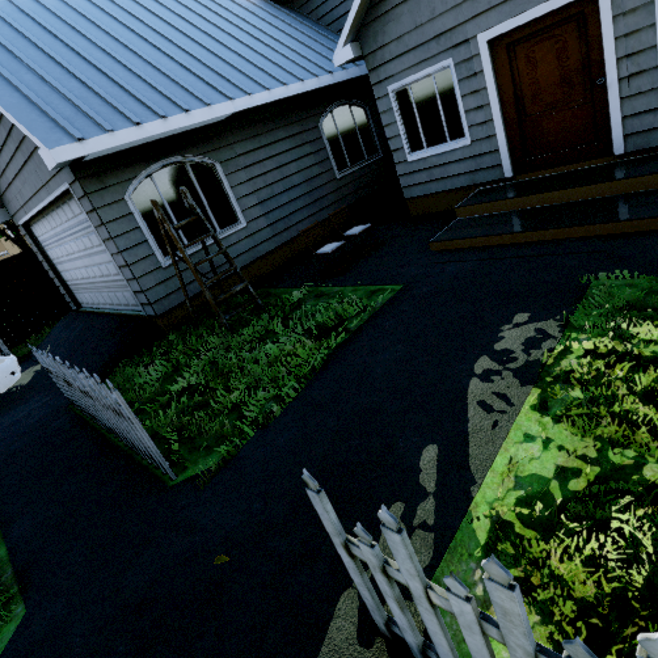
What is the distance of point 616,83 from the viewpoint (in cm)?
556

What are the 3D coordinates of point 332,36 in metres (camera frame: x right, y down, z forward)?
(0.09, -7.69, 10.77)

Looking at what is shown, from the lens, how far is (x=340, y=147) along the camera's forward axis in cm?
1043

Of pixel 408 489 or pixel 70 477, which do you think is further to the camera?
pixel 70 477

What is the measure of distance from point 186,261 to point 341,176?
558 centimetres

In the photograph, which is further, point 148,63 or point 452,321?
point 148,63

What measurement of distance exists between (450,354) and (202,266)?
18.5 ft

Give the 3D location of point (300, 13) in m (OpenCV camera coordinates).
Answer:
(-0.77, -8.64, 11.23)

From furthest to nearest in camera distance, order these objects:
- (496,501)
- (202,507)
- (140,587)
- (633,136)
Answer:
(633,136) → (202,507) → (140,587) → (496,501)

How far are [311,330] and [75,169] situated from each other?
4567mm

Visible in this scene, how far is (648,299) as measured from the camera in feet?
11.7

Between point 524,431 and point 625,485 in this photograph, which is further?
point 524,431

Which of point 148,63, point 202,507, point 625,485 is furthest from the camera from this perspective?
point 148,63

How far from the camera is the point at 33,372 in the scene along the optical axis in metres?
9.56

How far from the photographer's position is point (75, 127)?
6273mm

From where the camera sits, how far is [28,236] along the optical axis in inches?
421

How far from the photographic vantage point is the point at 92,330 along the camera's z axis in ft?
28.9

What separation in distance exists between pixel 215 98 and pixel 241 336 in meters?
4.66

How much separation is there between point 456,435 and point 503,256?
3214mm

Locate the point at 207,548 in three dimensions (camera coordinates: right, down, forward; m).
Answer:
(-0.88, 1.60, 3.12)

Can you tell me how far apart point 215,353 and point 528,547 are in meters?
4.76

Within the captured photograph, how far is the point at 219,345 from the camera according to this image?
641 centimetres

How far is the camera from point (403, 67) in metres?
7.30
